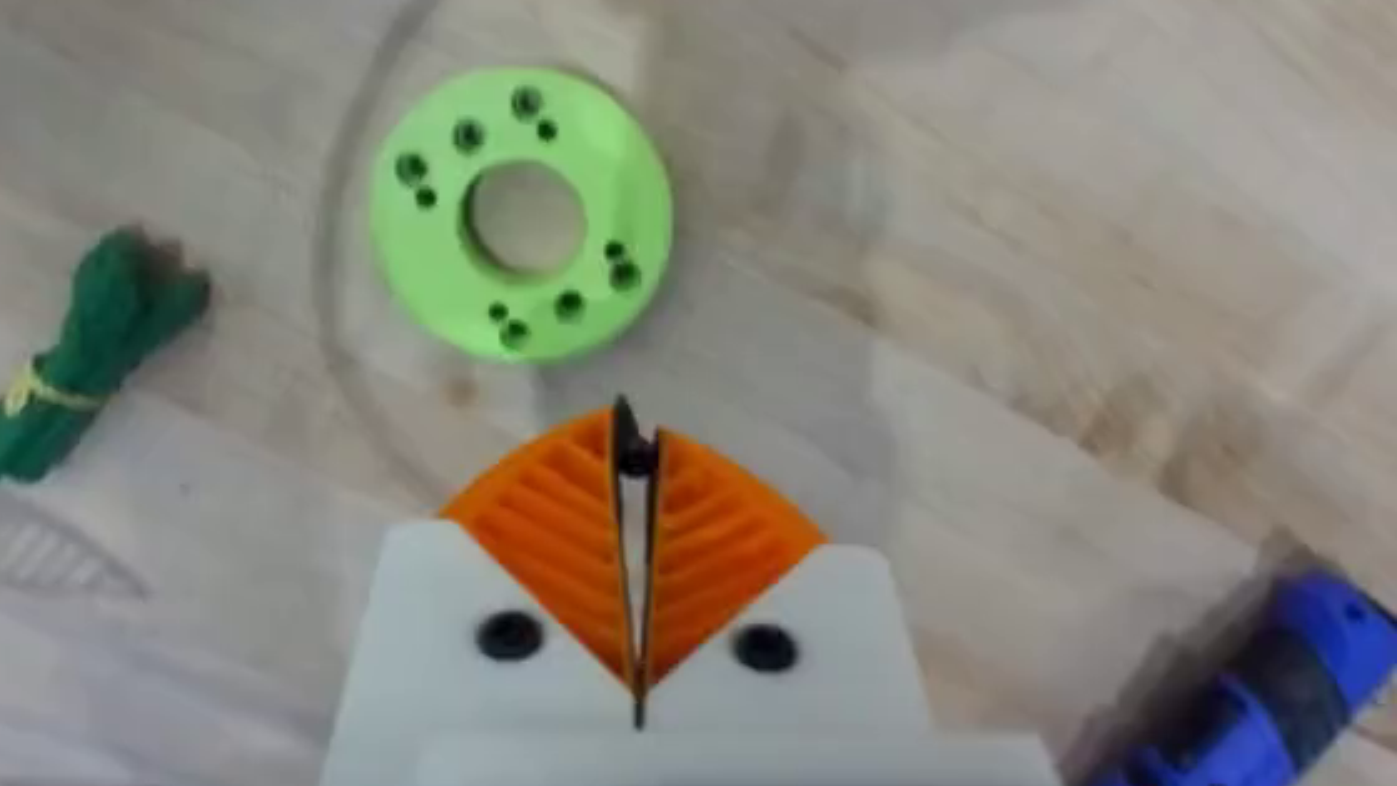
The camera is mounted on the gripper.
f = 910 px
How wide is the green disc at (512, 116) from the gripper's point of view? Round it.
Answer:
Best guess: 9 centimeters.
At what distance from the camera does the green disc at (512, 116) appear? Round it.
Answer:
It's about 25 centimeters away.
